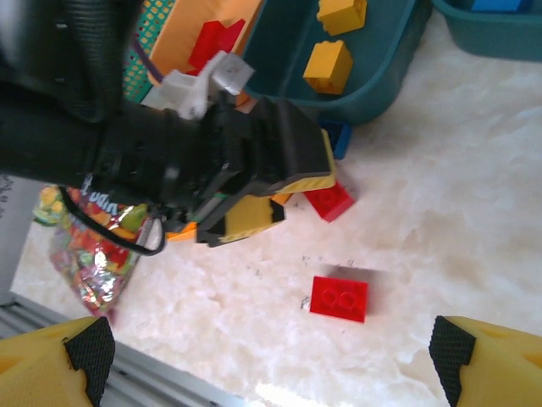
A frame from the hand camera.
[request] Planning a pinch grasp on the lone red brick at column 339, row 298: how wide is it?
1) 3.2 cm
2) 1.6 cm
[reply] 1
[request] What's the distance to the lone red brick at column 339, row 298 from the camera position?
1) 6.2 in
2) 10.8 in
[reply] 2
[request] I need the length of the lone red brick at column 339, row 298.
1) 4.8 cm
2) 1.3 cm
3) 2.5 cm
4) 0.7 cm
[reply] 1
